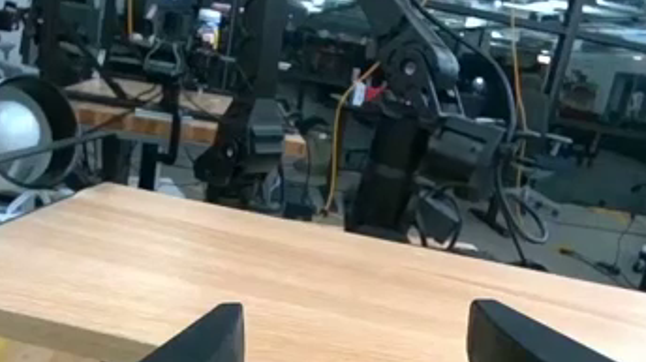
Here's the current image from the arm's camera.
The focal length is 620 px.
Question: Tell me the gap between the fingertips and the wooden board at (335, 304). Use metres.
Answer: Roughly 0.177 m.

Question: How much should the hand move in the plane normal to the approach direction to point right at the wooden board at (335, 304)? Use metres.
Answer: 0.001 m right, 0.075 m down.

